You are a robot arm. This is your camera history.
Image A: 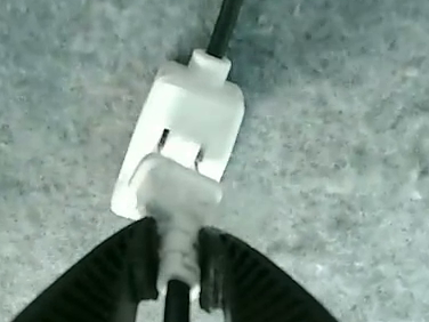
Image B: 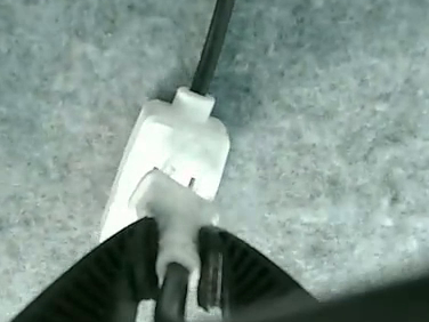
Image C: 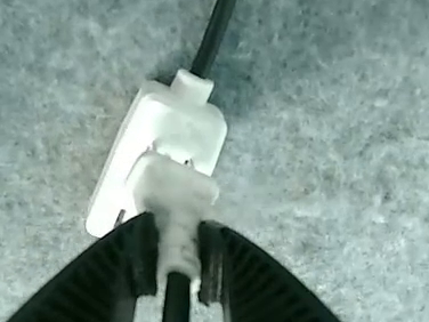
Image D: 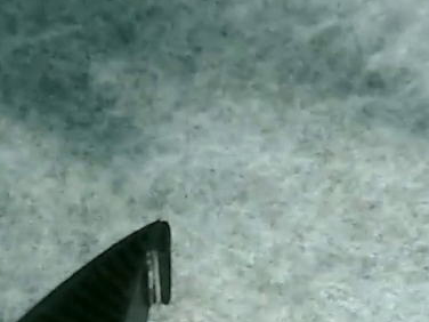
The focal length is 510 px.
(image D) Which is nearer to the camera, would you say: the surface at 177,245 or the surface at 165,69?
Closer: the surface at 165,69
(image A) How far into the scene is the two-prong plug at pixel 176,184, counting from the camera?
Its depth is about 136 millimeters.
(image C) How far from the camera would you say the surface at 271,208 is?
180 millimeters from the camera.
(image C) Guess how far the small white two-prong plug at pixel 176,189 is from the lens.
136 millimeters from the camera.
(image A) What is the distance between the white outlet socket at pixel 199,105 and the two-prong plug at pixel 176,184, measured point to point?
I'd say 27 millimeters.
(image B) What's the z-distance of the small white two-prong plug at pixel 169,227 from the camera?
Roughly 124 millimeters.
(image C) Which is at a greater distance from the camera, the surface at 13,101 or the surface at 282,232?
The surface at 282,232, by depth.
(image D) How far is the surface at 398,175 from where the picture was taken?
Depth: 136 millimeters.
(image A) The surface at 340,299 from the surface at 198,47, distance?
Approximately 111 millimeters.
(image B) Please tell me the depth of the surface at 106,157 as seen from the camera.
It's roughly 171 millimeters from the lens.
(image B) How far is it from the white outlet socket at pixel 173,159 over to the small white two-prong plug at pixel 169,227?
~26 millimeters
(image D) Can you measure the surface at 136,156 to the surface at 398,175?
69 millimeters or so.
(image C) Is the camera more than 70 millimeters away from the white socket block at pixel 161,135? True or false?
True
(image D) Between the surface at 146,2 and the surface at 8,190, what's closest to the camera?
The surface at 146,2, by the look of it.
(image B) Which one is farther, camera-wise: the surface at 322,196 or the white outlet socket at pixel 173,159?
It's the surface at 322,196.
